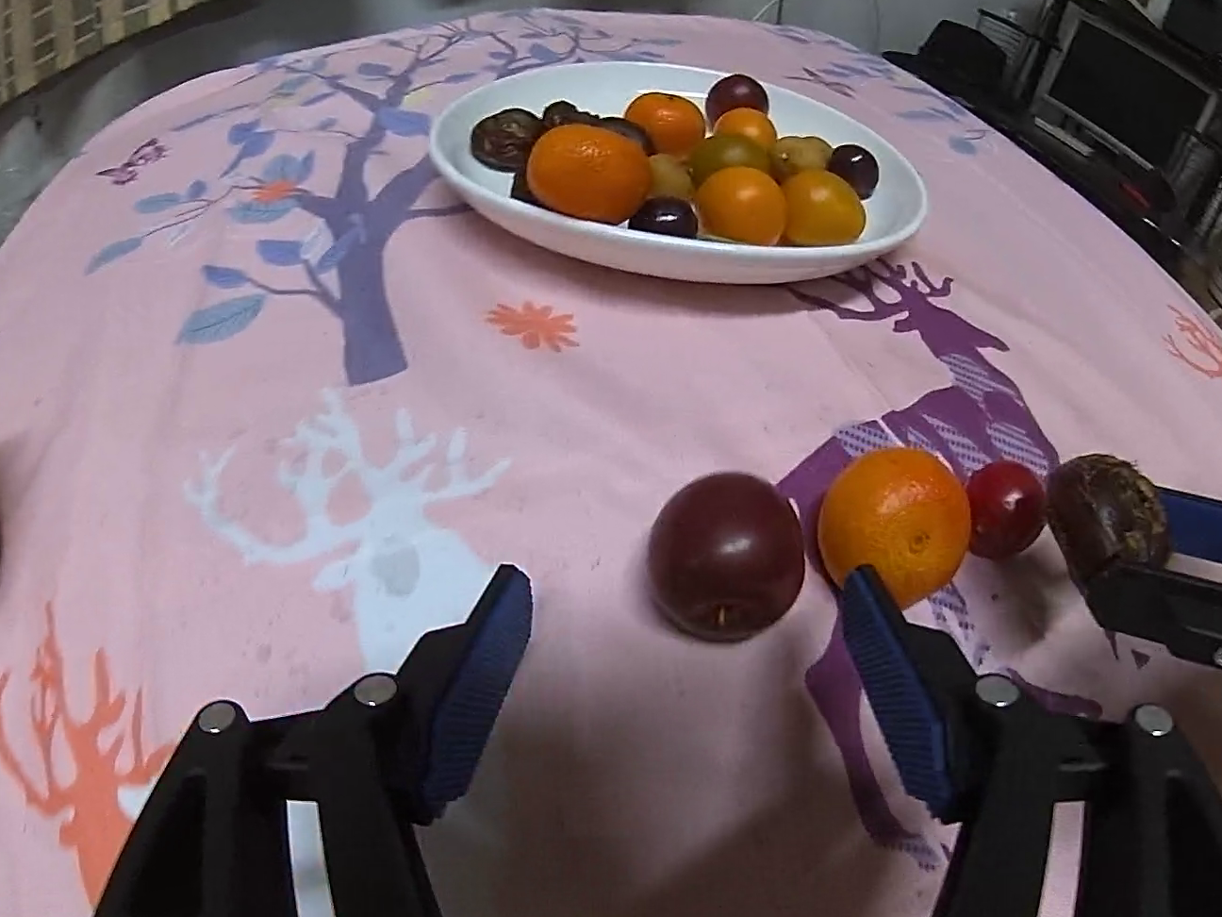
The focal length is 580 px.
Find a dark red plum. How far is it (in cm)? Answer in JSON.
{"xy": [727, 557], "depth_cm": 12.2}
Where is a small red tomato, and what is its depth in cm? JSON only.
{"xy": [1005, 509], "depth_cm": 15.5}
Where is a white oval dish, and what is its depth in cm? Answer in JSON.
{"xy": [600, 245], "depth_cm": 19.2}
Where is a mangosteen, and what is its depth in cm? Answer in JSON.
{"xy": [1109, 514], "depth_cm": 11.2}
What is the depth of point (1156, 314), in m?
0.298
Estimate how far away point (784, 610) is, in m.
0.134
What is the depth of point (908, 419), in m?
0.200
